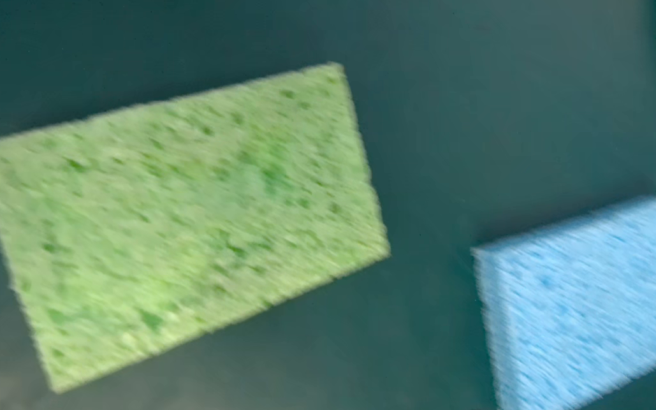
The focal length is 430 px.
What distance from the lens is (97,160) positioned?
0.13 m

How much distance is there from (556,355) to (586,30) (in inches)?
6.07

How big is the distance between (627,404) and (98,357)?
26.0cm

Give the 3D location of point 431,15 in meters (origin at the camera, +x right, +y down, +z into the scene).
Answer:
(0.047, -0.079, 0.187)

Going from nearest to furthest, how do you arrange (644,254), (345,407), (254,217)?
(254,217), (345,407), (644,254)

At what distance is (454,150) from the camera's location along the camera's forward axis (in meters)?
0.19

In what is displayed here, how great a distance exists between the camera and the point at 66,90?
14.5cm

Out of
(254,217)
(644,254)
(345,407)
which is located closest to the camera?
(254,217)

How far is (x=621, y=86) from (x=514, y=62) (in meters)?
0.07

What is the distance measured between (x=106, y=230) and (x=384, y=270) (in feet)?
0.35

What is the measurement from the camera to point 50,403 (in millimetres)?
145

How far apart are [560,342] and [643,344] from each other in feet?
0.19

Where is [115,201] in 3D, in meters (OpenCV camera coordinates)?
(-0.064, -0.001, 0.133)

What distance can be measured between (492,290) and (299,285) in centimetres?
8.9

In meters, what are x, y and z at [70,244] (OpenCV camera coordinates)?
(-0.075, 0.011, 0.129)

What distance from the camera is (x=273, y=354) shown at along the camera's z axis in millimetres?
169

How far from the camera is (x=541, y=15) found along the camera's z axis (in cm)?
20.8

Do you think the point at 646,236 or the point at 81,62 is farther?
the point at 646,236

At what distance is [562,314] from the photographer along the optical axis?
0.19 m

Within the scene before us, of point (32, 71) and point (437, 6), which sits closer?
point (32, 71)

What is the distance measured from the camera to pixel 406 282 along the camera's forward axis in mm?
187

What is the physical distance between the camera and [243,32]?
0.529 feet
